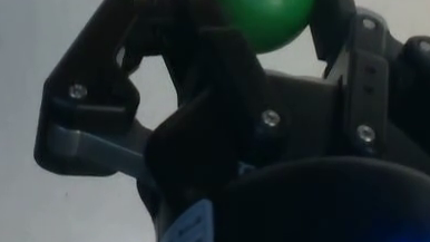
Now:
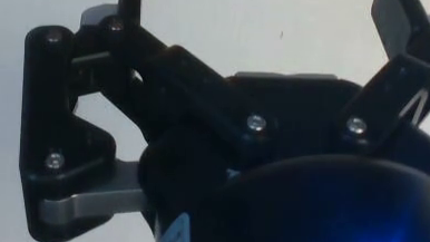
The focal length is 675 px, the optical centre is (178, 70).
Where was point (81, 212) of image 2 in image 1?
moved
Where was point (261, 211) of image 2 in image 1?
on the gripper
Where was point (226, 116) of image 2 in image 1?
moved
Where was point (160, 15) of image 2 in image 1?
out of view
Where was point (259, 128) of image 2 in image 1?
moved
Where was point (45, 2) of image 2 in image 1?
out of view
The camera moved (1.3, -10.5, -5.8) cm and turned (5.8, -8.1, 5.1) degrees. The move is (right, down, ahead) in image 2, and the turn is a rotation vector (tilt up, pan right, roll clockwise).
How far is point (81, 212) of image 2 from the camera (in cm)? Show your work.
Same point in image 1: it moved, so can't triangulate
Depth ≈ 15.0 cm
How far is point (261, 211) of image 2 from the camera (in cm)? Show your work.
Same point in image 1: it moves with the camera, so can't triangulate
Depth ≈ 11.6 cm
